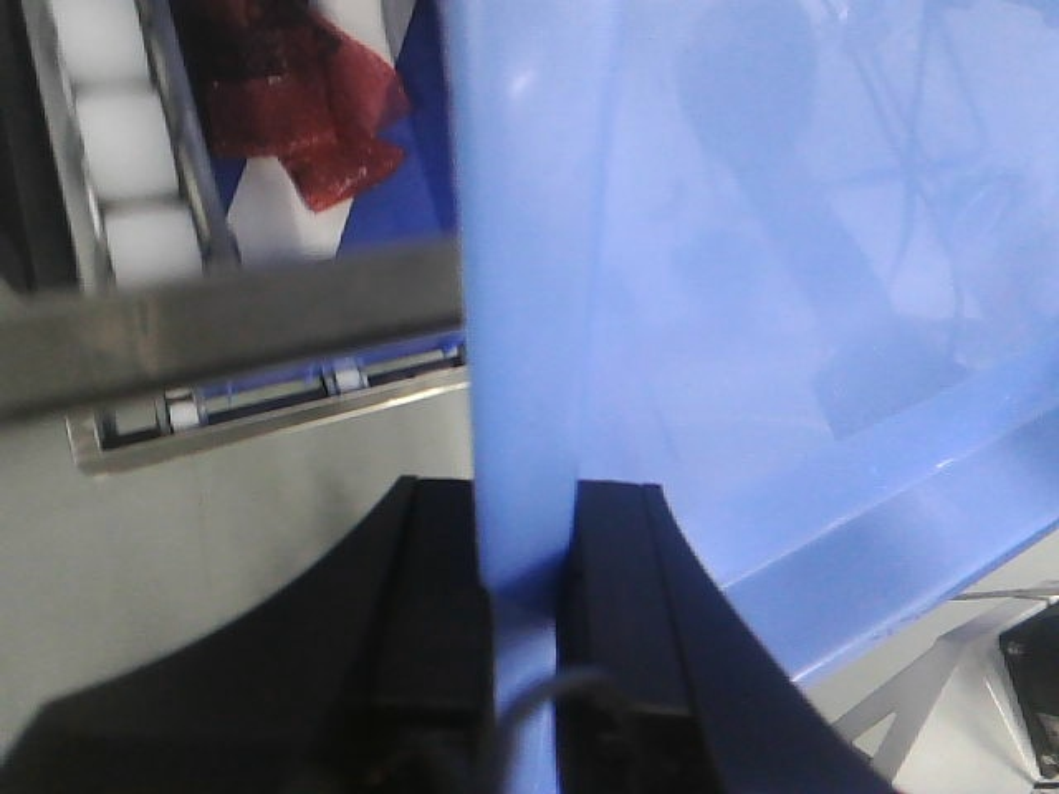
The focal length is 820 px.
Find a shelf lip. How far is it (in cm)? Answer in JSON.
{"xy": [71, 351], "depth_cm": 23.9}
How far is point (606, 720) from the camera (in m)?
0.070
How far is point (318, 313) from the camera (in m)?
0.272
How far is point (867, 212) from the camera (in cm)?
20.3
